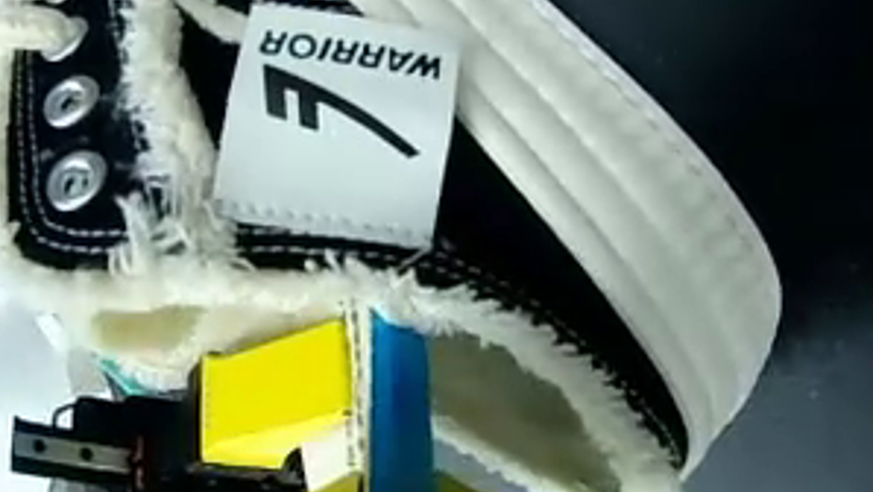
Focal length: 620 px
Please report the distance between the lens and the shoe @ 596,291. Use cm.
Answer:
Approx. 9.5 cm
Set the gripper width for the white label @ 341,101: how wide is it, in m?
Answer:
Approx. 0.035 m
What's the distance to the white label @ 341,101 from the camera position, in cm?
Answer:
Approx. 9.3 cm
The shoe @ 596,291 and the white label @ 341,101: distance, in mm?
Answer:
Approx. 50 mm
